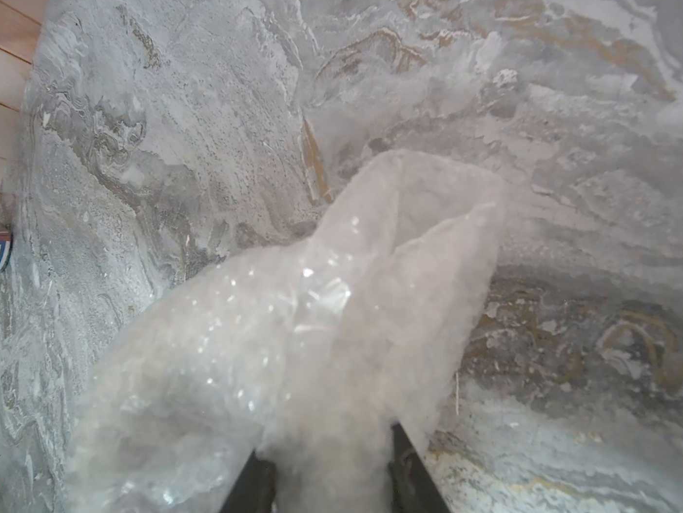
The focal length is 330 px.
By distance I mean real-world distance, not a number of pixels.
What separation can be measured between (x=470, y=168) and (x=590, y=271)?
60 millimetres

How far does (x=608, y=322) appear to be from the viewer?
4.68 inches

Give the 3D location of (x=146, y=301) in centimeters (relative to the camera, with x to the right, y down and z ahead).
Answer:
(-15.3, 3.3, 25.4)

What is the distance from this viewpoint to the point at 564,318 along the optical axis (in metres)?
0.125

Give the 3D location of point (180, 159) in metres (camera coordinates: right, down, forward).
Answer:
(-0.125, -0.070, 0.251)

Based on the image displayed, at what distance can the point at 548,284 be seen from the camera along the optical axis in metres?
0.129

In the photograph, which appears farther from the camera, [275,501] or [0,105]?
[0,105]

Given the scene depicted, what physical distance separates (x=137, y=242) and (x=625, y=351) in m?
0.311

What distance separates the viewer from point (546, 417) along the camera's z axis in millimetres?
125

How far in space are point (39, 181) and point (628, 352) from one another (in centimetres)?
54.1

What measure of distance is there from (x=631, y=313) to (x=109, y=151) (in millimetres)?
389

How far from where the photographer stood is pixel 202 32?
25.3cm

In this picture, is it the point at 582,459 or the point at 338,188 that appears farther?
the point at 338,188

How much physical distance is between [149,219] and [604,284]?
0.291 metres

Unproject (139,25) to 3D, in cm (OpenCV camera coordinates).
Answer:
(-19.1, -20.3, 30.2)

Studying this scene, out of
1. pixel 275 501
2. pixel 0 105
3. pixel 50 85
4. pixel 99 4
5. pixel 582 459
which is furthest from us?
pixel 0 105

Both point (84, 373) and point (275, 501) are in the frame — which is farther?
point (84, 373)

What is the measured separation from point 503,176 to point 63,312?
395mm

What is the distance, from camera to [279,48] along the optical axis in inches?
8.29

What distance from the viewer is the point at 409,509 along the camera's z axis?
0.211ft

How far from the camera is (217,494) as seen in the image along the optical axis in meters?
0.136

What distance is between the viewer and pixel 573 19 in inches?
5.22

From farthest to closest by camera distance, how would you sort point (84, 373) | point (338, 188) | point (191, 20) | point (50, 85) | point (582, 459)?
point (50, 85) > point (84, 373) > point (191, 20) > point (338, 188) > point (582, 459)
